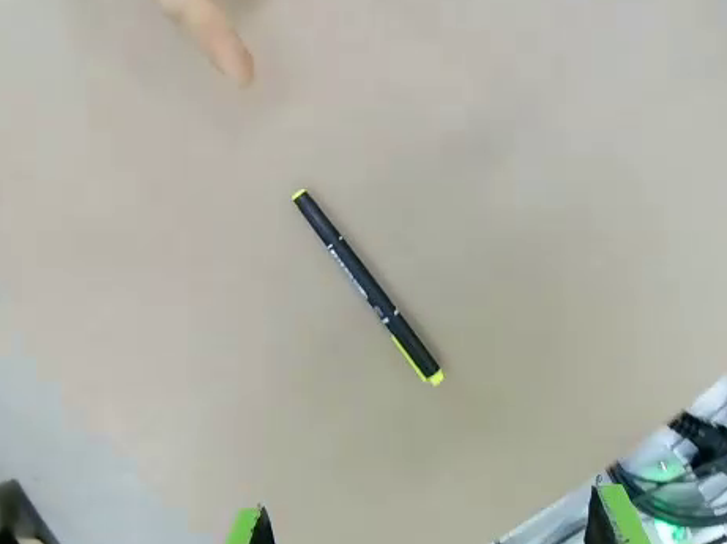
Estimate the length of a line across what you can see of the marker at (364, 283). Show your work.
Real size ≈ 13.4 cm
Edge pixels: (297, 194), (439, 383)
Size in pixels = √((439 - 297)² + (383 - 194)²) = 236 px
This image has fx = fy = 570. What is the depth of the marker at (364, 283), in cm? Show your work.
Distance = focal length · real size / size in pixels = 570 · 13.4 / 236 = 32.4 cm
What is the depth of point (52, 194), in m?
0.32
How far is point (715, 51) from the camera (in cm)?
25.5
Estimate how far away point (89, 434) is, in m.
1.48
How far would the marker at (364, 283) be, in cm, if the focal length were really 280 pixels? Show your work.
Distance = focal length · real size / size in pixels = 280 · 13.4 / 236 = 15.9 cm
